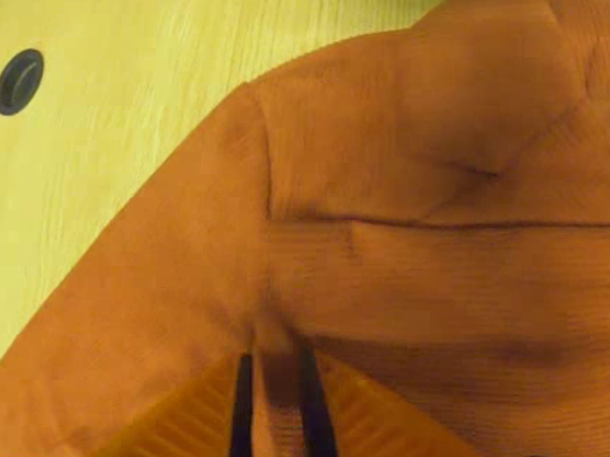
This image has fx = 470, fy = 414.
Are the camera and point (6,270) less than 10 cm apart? no
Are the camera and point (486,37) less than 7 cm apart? no
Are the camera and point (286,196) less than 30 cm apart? yes
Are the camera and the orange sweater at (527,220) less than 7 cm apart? no
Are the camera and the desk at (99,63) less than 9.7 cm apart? no
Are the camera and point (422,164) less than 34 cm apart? yes
